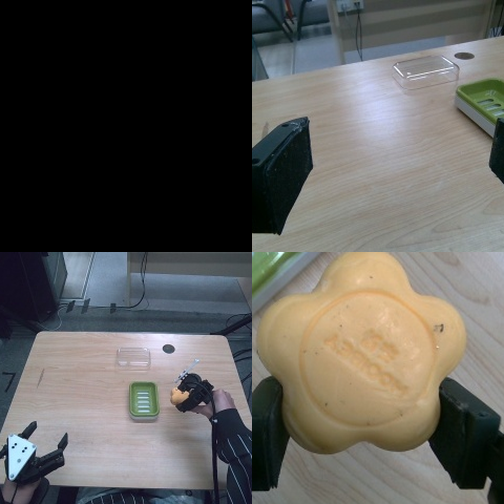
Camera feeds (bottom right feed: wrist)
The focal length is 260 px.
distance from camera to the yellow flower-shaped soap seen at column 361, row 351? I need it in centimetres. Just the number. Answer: 6.8
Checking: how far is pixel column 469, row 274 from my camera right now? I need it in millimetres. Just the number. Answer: 188
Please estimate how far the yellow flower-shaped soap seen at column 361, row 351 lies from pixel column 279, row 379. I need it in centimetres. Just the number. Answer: 2.5
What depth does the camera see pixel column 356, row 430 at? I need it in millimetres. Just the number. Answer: 72
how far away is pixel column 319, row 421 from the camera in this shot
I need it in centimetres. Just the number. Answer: 7.1
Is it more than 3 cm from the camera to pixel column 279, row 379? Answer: yes
